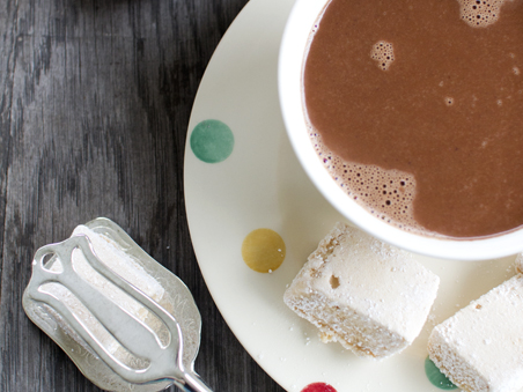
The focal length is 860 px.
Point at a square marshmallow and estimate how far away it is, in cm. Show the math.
Pixel: (363, 293)
Endpoints: (300, 271), (427, 315)
Apparent span = √((427 − 300)² + (315 − 271)²) = 134 px
Actual span ≈ 4.4 cm
Depth = focal length × actual span / apparent span = 860 × 4.4 / 134 = 28.2 cm
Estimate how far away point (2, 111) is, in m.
0.313
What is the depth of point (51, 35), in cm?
31.5
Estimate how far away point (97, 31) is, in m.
0.314
